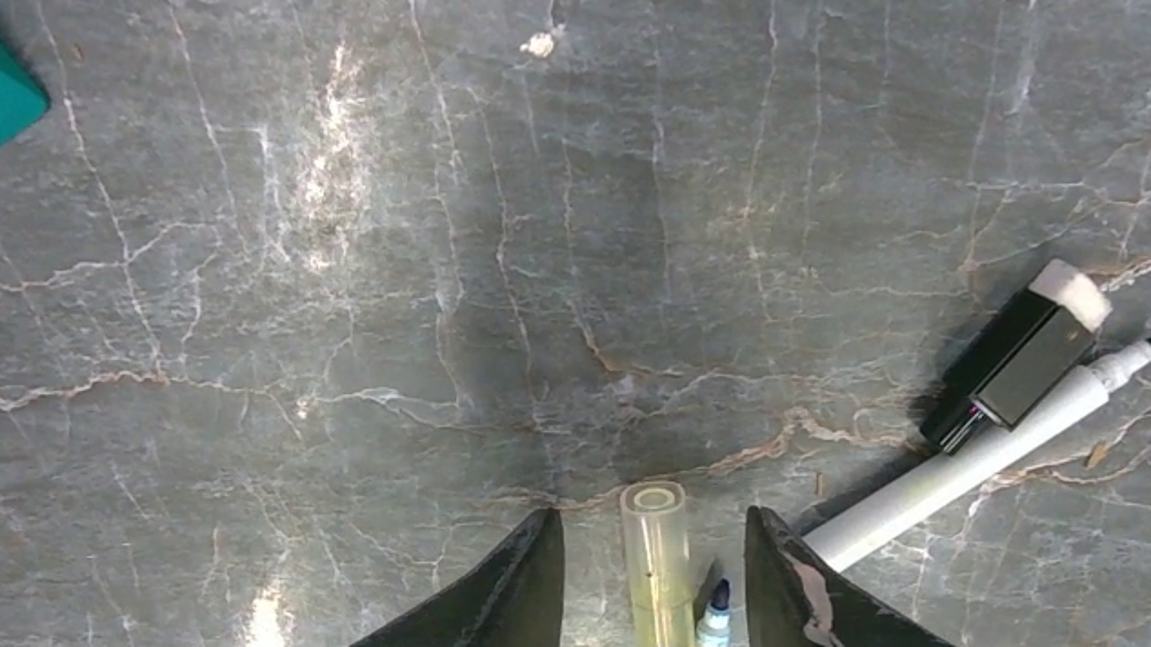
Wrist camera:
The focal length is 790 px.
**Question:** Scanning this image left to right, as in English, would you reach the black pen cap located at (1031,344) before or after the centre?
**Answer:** after

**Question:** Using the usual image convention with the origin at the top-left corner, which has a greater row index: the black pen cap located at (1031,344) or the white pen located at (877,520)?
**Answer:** the white pen

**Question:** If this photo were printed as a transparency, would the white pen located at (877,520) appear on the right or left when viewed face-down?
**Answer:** left

